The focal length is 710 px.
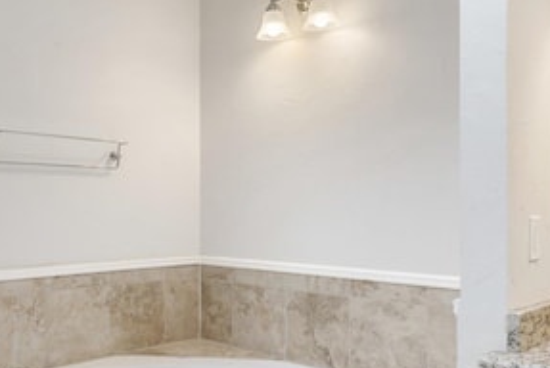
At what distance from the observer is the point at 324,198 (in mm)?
3004

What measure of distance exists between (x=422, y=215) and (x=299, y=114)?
2.35 ft

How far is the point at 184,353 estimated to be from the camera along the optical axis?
3125 mm

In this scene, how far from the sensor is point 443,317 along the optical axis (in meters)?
2.62

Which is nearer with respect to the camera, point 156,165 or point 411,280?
point 411,280

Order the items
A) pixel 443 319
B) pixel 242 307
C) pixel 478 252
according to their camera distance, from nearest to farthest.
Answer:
pixel 478 252 → pixel 443 319 → pixel 242 307

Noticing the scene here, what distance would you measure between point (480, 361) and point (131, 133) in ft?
6.14

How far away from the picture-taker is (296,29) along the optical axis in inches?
120

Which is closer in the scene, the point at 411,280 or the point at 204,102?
the point at 411,280

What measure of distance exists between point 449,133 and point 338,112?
19.6 inches

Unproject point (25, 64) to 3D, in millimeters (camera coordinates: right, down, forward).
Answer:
(-1010, -486, 2773)

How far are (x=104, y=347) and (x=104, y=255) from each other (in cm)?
40

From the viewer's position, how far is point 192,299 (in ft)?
11.2

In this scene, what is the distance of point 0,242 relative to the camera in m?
2.68

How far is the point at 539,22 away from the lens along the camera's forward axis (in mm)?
2122

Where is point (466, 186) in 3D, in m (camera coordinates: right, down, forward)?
(0.52, 0.01, 2.04)

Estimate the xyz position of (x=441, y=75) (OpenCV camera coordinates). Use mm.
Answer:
(600, -395, 2676)

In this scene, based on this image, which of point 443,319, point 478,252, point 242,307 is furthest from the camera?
point 242,307

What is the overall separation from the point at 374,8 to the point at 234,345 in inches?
63.2

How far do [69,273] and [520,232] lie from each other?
1.77 m

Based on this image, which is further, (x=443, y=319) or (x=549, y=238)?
(x=443, y=319)

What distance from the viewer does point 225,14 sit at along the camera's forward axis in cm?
341

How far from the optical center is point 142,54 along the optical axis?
10.7 feet
